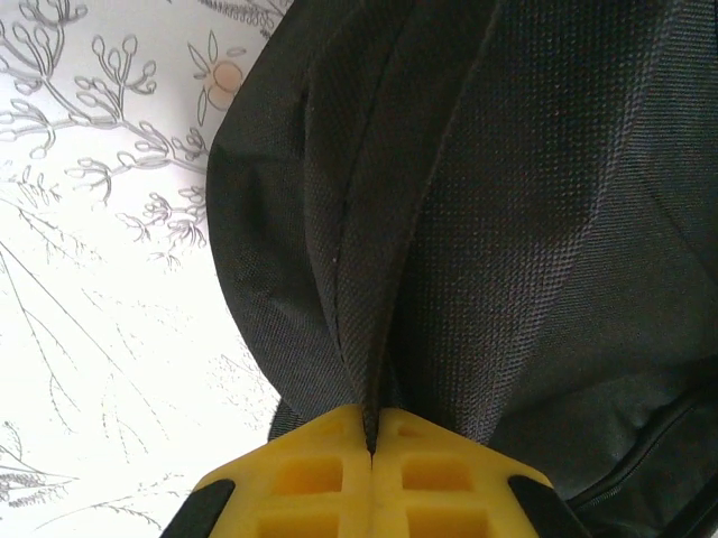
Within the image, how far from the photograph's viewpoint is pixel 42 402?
0.542 feet

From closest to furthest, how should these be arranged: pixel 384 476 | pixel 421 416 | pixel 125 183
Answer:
pixel 384 476
pixel 421 416
pixel 125 183

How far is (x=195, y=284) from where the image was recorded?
0.177m

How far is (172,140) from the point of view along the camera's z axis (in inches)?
6.28

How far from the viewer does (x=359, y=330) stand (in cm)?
7.1

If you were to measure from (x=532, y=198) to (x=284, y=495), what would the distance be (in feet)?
0.193

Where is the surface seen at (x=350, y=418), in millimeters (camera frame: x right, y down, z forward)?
(-2, 29, 84)

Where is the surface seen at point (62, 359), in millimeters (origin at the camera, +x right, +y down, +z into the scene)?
(-114, 34, 164)

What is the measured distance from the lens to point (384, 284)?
2.66 inches

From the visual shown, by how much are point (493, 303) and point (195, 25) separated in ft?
0.479

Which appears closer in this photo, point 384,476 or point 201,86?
point 384,476

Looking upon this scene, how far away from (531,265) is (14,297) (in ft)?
0.560

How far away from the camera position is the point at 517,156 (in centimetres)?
7.0

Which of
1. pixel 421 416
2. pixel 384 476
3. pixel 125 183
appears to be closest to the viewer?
pixel 384 476

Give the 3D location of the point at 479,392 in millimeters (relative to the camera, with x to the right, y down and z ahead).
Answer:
(21, 23, 80)

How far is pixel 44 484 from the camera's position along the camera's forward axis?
0.174 m

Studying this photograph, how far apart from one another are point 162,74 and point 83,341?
0.103 meters

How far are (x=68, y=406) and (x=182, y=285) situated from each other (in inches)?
2.51

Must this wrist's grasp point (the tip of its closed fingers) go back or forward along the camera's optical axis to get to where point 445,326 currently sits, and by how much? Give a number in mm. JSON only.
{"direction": "back", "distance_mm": 18}

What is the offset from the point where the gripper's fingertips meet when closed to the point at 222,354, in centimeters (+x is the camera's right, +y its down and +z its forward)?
(-6.3, 0.3, 9.7)

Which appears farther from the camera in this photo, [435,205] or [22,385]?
[22,385]

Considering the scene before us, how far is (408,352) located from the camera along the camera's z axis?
7.9cm

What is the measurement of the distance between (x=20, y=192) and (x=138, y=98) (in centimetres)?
5.0

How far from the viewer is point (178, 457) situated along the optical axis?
0.639 feet

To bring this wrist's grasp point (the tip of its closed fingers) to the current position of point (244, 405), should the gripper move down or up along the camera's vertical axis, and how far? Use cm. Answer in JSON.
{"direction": "down", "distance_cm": 2.8}

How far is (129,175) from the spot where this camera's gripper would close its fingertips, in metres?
0.127

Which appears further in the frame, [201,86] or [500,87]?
[201,86]
